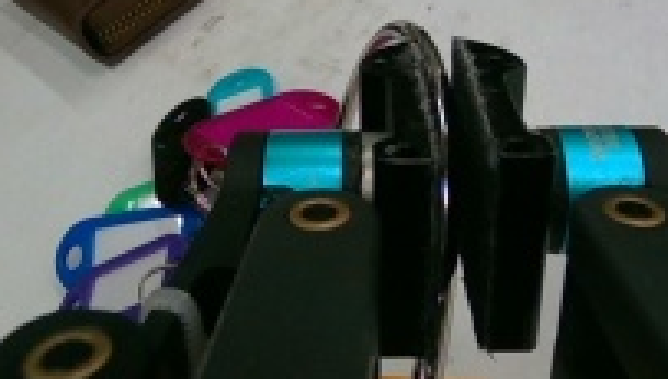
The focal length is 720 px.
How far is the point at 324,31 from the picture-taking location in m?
0.233

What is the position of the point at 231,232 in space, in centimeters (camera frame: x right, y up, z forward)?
(-1.2, -0.5, 8.4)

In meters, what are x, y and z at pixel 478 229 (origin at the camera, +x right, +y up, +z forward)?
(0.018, -0.005, 0.090)

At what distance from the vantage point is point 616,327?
65 mm

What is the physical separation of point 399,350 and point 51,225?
6.46 inches

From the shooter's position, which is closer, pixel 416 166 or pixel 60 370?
pixel 60 370

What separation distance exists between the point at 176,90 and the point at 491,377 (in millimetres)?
146

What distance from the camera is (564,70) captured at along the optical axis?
7.34 inches

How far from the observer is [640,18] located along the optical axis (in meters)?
0.187

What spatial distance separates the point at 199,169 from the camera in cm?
20.2

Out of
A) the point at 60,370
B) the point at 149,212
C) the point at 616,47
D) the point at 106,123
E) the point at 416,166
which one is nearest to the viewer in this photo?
the point at 60,370

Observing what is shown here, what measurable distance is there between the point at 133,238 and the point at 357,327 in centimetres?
15.6

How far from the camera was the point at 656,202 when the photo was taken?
0.074m

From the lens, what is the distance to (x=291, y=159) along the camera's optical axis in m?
0.092

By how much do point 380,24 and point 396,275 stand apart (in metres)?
0.149

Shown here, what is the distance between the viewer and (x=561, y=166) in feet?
0.287

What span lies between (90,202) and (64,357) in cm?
17.5

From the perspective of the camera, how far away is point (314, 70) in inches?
8.78

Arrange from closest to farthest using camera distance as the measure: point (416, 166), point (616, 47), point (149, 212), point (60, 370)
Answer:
point (60, 370), point (416, 166), point (616, 47), point (149, 212)

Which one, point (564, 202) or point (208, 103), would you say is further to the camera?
point (208, 103)

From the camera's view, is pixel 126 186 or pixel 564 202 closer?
pixel 564 202

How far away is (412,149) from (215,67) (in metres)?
0.165

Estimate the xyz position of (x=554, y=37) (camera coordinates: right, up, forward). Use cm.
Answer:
(6.2, 4.2, 19.4)
